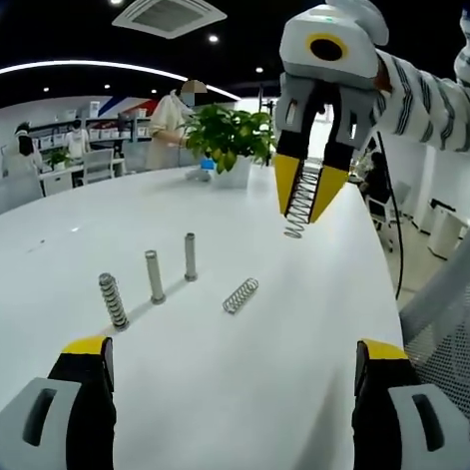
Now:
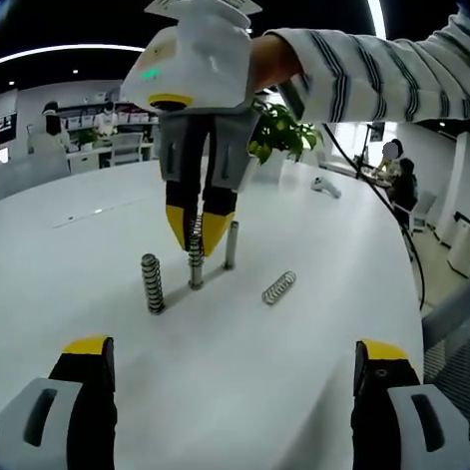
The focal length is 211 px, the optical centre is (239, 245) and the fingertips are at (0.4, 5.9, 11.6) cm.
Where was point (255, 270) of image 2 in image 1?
[218, 280]
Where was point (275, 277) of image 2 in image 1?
[237, 285]
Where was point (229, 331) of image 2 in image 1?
[190, 341]
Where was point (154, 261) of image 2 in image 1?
[110, 280]
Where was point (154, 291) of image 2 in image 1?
[115, 308]
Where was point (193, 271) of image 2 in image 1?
[153, 286]
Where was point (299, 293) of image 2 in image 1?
[263, 299]
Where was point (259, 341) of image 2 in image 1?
[221, 349]
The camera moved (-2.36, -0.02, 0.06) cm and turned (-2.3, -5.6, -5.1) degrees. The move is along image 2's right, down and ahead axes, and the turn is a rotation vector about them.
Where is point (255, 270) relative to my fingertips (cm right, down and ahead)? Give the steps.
Match in image 1: (218, 280)
Lens distortion: small
With the camera's turn undone = (218, 280) rotated by (2.3, 5.6, 5.1) degrees = (236, 270)
Shift in x = 236 - 255 = -19 px
Pixels from centre = 236 - 239 = -3 px
Depth = (focal length × move right - pixels from centre × move ahead) / shift = (211 × (-2.36) - (-3) × 0.06) / (-19) = (-497.96 - (-0.18)) / (-19) = -497.78 / (-19) = 26.2 cm
Right of the camera = (x - centre x) × depth / focal length = (255 - 239) × 26.2 / 211 = 2.0 cm
Down from the camera = (y - centre y) × depth / focal length = (270 - 245) × 26.2 / 211 = 3.1 cm
Offset = (right, down, depth) - fingertips = (2.0, 3.1, 26.2) - (0.4, 5.9, 11.6) = (1.6, -2.8, 14.6) cm
Between the fingers? no
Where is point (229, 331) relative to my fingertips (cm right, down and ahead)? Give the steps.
Match in image 1: (190, 341)
Lens distortion: too large to triangulate
Depth ≈ 17.4 cm
Right of the camera ≈ -1.0 cm
Down from the camera ≈ 7.6 cm
Offset = (right, down, depth) - fingertips = (-1.0, 7.6, 17.4) - (0.4, 5.9, 11.6) = (-1.4, 1.7, 5.8) cm
Between the fingers? no
